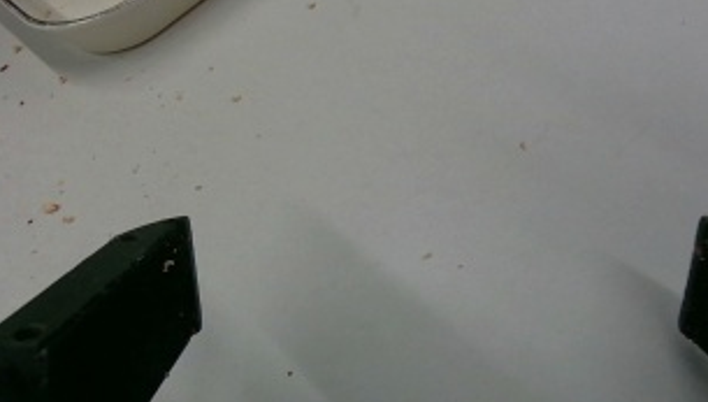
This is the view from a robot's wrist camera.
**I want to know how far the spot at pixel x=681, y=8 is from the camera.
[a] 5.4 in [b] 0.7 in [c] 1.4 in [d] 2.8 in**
[a]

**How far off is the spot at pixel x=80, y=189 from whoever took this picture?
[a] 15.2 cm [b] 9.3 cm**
[a]

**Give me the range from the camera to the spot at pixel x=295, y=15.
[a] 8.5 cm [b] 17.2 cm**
[b]

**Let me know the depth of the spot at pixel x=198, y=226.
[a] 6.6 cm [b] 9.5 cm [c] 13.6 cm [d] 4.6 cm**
[c]

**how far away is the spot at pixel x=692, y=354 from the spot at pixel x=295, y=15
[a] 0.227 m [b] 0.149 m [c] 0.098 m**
[b]

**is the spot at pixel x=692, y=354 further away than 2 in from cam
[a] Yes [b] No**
[a]

